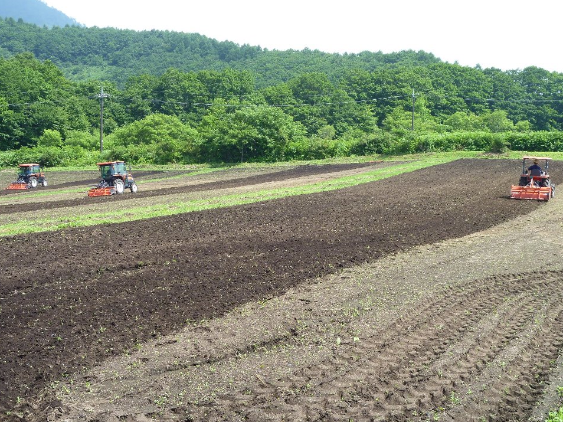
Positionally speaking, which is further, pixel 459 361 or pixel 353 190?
pixel 353 190

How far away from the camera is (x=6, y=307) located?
11242 millimetres

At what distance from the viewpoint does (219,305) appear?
11.4 meters

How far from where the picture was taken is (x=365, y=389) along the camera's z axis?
771 centimetres

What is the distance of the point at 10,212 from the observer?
26.1 m

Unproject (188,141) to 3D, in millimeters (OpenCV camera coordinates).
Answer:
(-10993, -8164, 68428)

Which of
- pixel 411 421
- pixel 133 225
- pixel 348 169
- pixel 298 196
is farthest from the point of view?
pixel 348 169

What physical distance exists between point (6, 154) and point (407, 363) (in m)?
72.2

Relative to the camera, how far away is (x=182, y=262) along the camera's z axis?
48.8 ft

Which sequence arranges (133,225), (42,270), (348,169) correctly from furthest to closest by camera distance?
(348,169) → (133,225) → (42,270)

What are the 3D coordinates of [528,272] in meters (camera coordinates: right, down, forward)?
(5.77, 1.43, 13.59)

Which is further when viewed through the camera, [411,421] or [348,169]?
[348,169]

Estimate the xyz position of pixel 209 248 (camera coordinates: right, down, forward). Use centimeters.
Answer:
(-207, 108, 1653)

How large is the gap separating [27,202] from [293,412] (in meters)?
27.6

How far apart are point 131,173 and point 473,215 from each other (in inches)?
1584

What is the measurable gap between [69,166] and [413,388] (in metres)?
65.3

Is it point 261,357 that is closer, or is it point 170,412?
point 170,412

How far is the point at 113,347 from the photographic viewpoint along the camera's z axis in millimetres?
9239

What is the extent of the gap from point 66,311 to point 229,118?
54689 millimetres

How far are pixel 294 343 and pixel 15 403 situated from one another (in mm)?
4121

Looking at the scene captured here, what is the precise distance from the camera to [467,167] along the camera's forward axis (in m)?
44.5

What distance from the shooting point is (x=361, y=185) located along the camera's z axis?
34.9 meters

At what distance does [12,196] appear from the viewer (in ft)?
118
